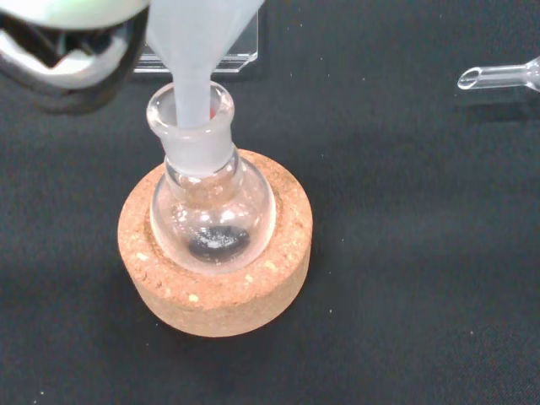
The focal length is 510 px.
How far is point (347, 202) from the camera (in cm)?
25.6
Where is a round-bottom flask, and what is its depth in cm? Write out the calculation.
Position in the image: (213, 208)
Endpoints: (161, 179), (263, 176)
Apparent size = sqrt((263 - 161)**2 + (179 - 176)**2) = 102 px
Real size ~ 4.1 cm
Distance = focal length * real size / apparent size = 510 * 4.1 / 102 = 20.5 cm
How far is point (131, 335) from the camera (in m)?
0.217
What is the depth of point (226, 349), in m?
0.213
